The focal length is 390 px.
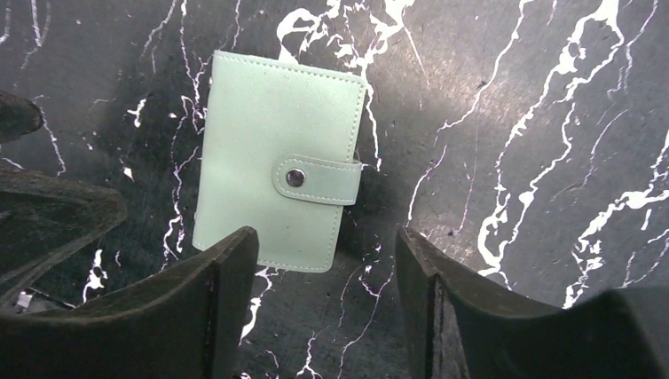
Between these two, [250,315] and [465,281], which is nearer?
[465,281]

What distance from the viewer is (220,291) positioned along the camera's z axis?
101 mm

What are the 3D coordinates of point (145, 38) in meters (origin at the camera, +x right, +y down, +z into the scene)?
(-0.099, -0.079, 0.203)

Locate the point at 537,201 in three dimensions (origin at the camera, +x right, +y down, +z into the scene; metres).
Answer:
(0.107, 0.006, 0.200)

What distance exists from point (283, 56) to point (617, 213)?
19.4 cm

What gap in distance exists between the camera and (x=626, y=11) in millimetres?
178

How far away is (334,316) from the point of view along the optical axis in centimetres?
22.5

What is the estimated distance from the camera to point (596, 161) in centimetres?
19.3

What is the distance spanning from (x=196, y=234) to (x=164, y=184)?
3.6 cm

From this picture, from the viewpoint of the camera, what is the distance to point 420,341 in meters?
0.100

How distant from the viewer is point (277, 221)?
0.653ft

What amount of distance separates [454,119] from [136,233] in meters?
0.191

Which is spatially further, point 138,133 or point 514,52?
point 138,133

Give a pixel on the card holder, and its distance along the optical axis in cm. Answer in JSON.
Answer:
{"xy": [273, 195], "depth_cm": 19.6}

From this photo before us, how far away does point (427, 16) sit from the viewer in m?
0.188

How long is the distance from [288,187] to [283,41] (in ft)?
0.246

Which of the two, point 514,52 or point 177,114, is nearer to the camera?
point 514,52

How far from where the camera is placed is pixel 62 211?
116 millimetres
